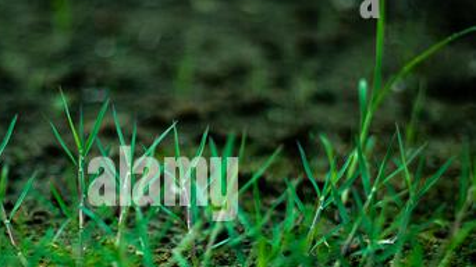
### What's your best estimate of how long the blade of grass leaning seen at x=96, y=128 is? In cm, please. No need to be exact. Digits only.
3

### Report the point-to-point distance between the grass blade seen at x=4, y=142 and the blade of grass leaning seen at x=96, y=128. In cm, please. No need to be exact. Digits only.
4

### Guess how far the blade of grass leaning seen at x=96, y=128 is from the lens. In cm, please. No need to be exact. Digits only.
48

